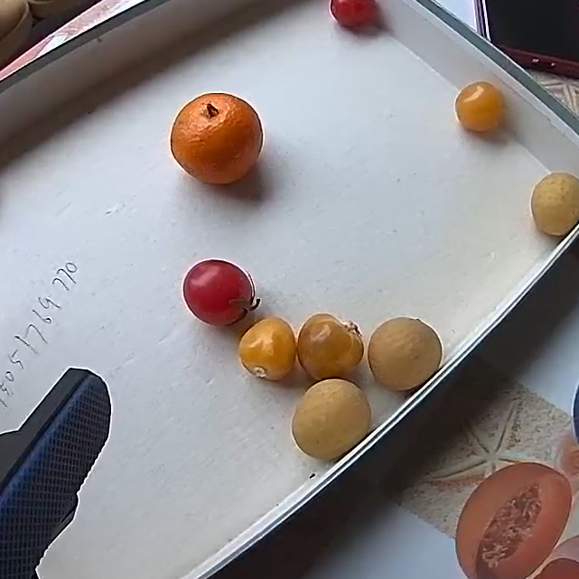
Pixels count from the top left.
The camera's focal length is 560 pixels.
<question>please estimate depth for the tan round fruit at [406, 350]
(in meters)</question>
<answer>roughly 0.183 m</answer>
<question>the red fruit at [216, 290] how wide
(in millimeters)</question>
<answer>roughly 25 mm</answer>
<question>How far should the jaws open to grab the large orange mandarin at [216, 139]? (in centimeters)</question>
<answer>roughly 3.7 cm</answer>
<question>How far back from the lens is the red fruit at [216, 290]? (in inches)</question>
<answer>roughly 7.5 in</answer>
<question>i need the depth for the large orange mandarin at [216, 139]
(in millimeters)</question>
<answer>roughly 210 mm</answer>
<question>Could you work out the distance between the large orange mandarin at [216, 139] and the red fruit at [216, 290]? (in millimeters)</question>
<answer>roughly 59 mm</answer>
